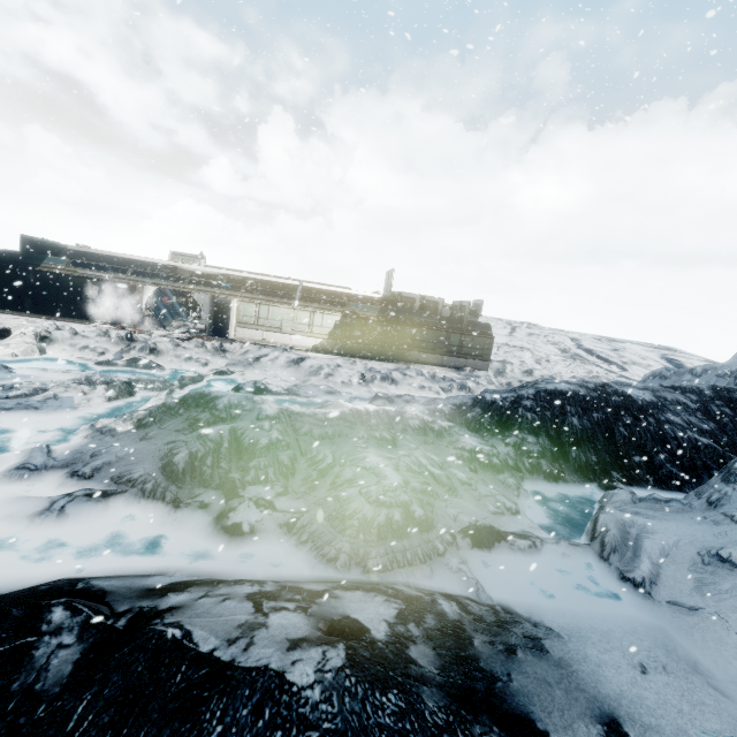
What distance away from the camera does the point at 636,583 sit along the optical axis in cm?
713

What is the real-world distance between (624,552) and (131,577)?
9296 mm

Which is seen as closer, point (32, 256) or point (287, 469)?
point (287, 469)

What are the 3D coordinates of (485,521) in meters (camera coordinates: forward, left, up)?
(8.67, -2.75, -3.59)

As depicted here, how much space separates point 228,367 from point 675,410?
22.0 m

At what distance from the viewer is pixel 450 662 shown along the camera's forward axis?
14.4 ft

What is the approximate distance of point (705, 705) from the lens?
496 cm

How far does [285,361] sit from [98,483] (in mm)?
13990

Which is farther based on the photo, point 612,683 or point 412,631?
point 612,683

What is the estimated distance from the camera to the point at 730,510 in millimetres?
8250

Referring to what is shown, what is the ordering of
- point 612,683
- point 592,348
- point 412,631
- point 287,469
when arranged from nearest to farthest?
point 412,631 < point 612,683 < point 287,469 < point 592,348

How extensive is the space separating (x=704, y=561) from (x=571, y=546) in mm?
2324

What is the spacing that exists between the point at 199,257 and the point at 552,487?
28529 mm

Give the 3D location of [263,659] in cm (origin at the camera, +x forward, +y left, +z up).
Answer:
(351, 100, -277)

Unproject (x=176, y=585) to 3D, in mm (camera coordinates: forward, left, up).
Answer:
(5031, 2618, -2964)

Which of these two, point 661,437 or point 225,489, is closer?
point 225,489

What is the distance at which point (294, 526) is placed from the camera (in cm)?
730

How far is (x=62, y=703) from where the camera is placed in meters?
3.32

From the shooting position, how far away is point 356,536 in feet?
22.8

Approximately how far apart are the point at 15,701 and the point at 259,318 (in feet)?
74.0

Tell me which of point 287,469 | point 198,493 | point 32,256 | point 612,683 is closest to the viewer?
point 612,683

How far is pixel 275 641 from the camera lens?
3682 mm

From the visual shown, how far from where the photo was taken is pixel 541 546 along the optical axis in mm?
8102
